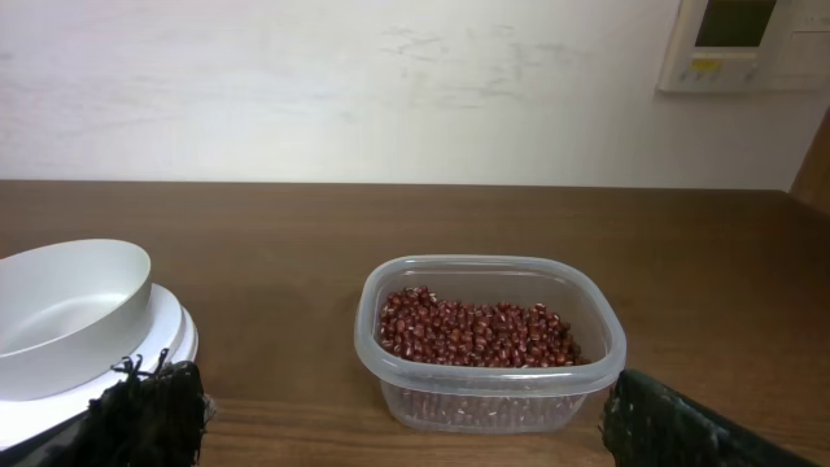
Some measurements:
Input: Where does the bowl located at (75, 284) sit laterally compared with the fingertips? Tell me briefly.
Output: Just about 25.0 cm to the left.
Input: Across and up/down, how far is the container located at (462, 400) from where the TCP is pointing? Tell me briefly.
Output: 2.9 cm to the right and 11.6 cm down, roughly.
